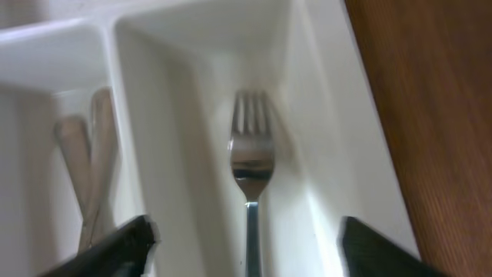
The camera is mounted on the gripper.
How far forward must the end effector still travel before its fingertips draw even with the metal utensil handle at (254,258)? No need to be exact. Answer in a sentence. The gripper's remaining advance to be level with the metal utensil handle at (254,258) is 3 cm.
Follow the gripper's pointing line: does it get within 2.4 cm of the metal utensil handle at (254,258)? no
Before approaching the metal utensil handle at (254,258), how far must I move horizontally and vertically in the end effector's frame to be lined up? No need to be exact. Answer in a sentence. To line the gripper up with the metal utensil handle at (254,258) in its own frame, it should move 1 cm right and 6 cm down.
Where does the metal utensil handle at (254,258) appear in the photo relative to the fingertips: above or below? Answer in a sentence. In the photo, the metal utensil handle at (254,258) is below the fingertips.
